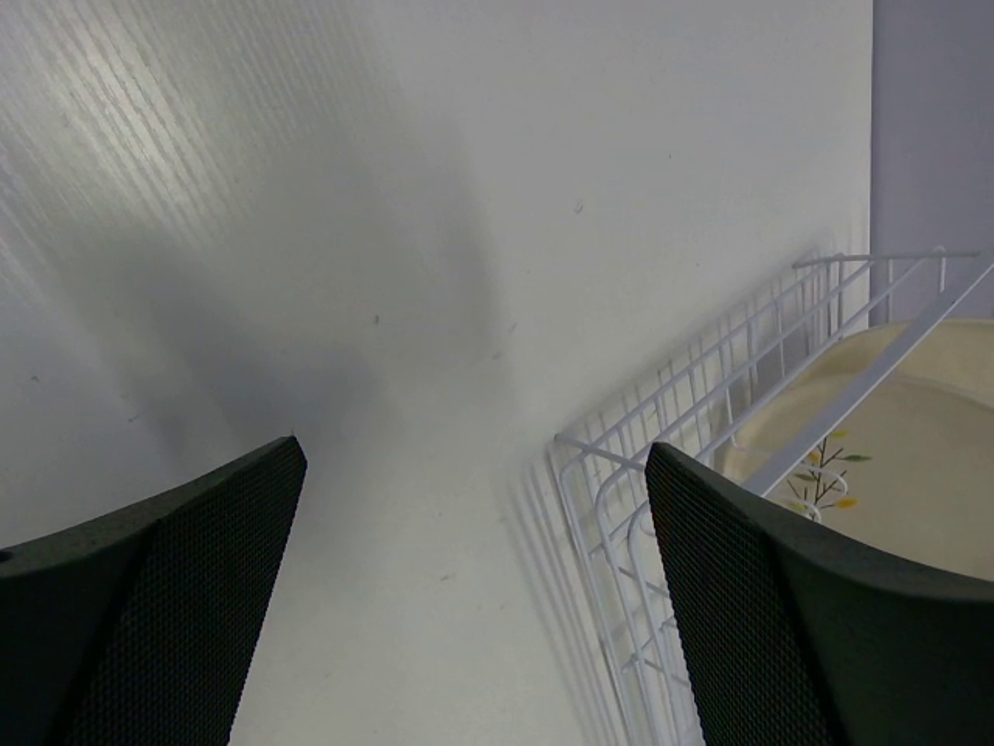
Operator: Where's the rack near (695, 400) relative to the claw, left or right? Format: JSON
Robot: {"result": "right"}
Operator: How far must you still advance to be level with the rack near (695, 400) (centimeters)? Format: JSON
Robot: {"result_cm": 15.5}
